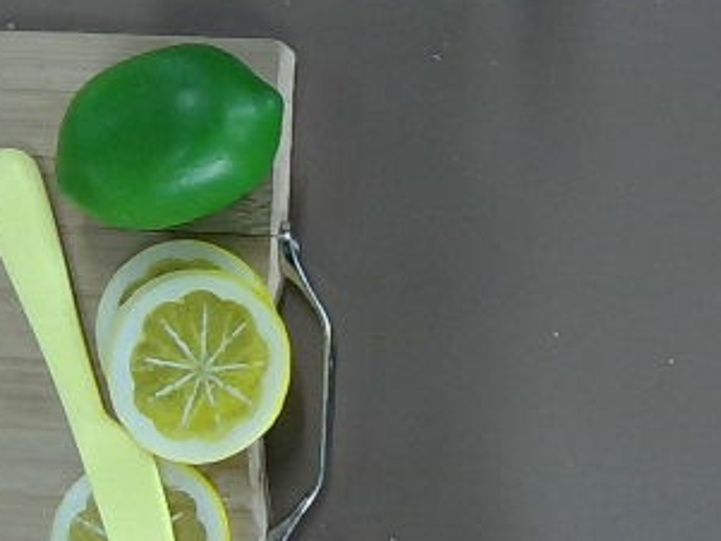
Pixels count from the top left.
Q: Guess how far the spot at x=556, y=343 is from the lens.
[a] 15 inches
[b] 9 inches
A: [a]
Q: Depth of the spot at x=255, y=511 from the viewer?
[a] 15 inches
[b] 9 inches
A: [a]
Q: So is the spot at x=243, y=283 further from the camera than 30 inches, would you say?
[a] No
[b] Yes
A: [a]
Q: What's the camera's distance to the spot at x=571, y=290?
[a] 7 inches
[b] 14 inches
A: [b]
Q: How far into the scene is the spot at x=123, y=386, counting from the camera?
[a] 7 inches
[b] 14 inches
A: [b]
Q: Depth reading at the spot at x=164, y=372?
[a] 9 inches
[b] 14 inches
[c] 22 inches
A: [b]
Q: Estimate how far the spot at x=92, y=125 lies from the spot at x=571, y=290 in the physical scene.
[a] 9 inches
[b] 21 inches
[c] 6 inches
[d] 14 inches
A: [c]
